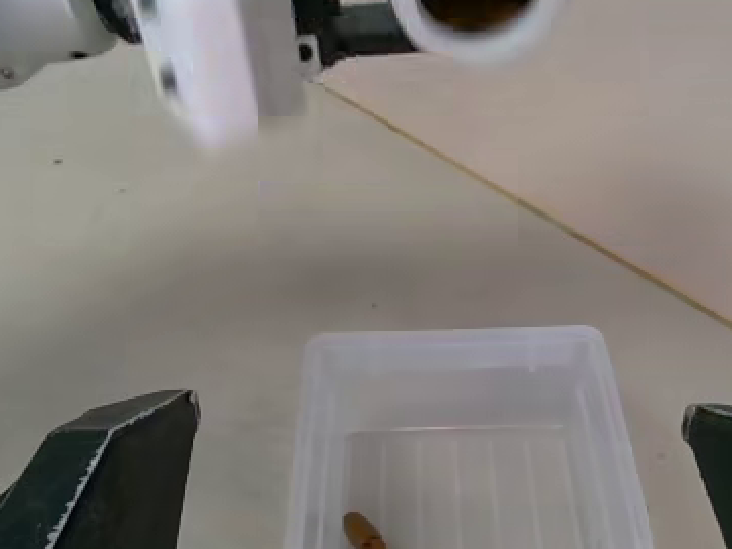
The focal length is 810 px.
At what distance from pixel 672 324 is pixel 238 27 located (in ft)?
0.732

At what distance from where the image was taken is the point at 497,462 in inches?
11.15

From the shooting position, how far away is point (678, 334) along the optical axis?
1.074ft

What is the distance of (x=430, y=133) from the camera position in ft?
1.491

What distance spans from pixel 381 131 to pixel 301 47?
0.245m

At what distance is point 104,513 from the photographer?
0.233 ft

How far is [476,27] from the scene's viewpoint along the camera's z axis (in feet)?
0.628

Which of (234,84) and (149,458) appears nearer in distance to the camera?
(149,458)

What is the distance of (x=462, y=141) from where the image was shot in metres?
0.447

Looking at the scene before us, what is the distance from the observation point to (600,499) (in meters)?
0.269

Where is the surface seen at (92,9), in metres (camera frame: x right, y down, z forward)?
(-0.079, -0.076, 0.241)

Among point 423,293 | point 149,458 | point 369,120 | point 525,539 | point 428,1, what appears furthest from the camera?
point 369,120

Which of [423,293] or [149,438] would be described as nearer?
[149,438]

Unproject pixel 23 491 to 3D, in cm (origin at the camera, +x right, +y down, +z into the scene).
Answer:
(-2.9, 1.8, 6.8)

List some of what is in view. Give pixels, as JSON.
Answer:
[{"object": "clear square box", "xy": [470, 497]}]

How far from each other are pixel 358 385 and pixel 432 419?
0.031 metres

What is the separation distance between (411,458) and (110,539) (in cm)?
22.3

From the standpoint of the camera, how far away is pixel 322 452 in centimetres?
28.3
